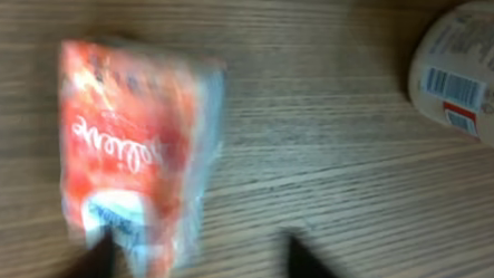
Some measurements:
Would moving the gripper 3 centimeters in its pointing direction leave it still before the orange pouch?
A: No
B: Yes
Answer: A
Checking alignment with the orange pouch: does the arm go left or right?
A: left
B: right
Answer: A
